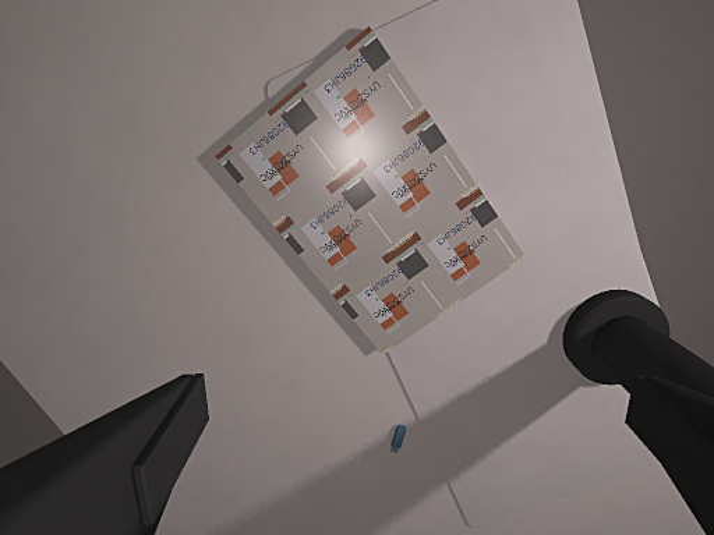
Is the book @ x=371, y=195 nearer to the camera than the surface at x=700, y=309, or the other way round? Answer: The book @ x=371, y=195
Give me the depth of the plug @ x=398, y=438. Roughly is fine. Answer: About 45 cm
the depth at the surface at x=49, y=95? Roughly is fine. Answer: About 36 cm
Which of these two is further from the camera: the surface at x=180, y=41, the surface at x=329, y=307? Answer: The surface at x=329, y=307
